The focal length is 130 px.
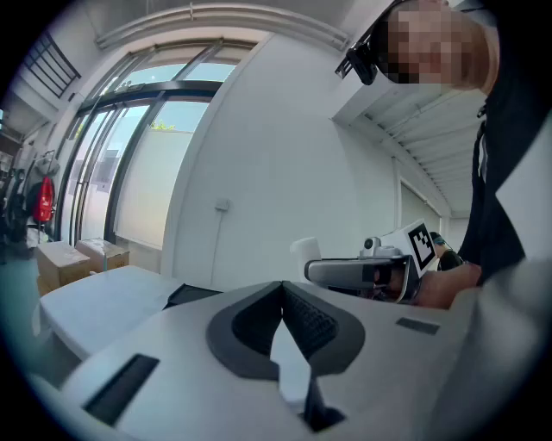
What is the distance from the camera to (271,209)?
3.063 ft

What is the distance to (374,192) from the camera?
120.1 centimetres

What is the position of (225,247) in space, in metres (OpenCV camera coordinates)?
(-0.357, 0.196, 0.847)

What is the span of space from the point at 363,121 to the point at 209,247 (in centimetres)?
203.5

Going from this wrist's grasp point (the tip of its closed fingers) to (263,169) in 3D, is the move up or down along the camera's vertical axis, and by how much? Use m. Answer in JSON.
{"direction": "up", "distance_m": 0.429}

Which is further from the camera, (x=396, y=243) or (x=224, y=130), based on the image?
(x=224, y=130)

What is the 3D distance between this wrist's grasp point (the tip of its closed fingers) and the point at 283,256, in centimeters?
85.3

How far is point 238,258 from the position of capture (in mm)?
861

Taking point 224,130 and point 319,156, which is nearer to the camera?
point 224,130

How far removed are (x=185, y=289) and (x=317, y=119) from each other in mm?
1658

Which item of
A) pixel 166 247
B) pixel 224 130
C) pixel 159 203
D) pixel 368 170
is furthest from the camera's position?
pixel 368 170

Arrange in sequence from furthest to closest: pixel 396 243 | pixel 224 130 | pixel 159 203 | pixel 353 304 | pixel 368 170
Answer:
pixel 368 170 > pixel 159 203 > pixel 224 130 > pixel 396 243 > pixel 353 304

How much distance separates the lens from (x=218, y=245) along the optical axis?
0.838 meters

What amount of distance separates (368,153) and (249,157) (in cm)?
132.6

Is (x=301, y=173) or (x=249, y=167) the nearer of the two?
(x=249, y=167)

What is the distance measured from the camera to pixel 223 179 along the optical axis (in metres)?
0.869

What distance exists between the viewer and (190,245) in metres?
0.791

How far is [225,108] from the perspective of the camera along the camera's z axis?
0.890m

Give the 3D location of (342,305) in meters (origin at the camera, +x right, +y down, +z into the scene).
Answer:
(0.039, 0.052, 0.065)

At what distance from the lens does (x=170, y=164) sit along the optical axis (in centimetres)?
107.6

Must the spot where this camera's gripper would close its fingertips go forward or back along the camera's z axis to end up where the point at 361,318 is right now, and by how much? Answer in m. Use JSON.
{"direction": "back", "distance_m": 0.061}

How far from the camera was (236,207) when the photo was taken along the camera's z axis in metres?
0.881

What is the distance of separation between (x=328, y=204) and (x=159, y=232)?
1.620 m

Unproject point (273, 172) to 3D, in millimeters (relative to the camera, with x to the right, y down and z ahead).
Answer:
(-29, -353, 954)

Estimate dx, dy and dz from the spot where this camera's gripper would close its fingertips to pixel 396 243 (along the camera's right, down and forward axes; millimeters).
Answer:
(163, -18, 38)

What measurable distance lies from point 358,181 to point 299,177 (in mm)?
643

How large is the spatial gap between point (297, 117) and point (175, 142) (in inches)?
51.92
